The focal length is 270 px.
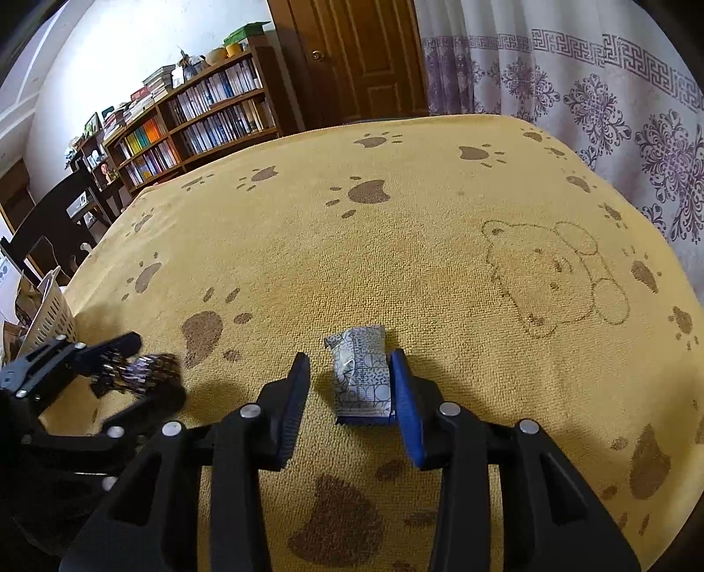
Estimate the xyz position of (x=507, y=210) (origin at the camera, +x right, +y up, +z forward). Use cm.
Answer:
(12.4, 6.2, 18.2)

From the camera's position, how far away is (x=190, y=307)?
0.18 meters

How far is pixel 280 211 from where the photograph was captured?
242 mm

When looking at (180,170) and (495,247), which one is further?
(180,170)

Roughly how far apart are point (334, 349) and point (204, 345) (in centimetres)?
9.3

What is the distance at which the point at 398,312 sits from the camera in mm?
145

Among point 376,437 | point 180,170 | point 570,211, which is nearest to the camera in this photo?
point 376,437

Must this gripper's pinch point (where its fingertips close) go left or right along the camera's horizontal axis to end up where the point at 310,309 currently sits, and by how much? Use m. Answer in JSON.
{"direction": "left", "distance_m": 0.024}

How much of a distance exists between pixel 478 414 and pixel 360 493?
61 millimetres

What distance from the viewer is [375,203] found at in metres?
0.22

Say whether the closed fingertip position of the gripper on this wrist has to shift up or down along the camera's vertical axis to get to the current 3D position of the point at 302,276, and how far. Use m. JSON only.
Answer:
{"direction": "up", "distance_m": 0.045}

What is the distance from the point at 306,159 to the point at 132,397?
1.064 ft

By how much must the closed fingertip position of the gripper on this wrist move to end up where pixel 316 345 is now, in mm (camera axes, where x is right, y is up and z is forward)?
(-19, 7, 13)

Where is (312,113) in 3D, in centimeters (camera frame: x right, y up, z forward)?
(-23.4, 109.2, 140.9)

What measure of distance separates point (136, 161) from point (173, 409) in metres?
2.47

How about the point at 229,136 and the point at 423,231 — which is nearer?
the point at 423,231

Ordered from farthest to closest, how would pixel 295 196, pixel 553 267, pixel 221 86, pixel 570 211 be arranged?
pixel 221 86 > pixel 295 196 > pixel 570 211 > pixel 553 267

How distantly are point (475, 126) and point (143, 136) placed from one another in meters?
2.29

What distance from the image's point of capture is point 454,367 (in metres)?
0.12

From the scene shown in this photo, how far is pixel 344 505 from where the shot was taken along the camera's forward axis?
0.284ft

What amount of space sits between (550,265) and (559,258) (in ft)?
0.04

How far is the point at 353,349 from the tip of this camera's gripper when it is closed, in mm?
14

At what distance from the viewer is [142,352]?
0.16 meters

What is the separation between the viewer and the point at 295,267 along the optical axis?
186mm

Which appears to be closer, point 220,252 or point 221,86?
point 220,252

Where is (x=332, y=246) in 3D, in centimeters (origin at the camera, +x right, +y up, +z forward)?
(-1.3, 3.1, 19.3)

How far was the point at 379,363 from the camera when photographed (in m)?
0.11
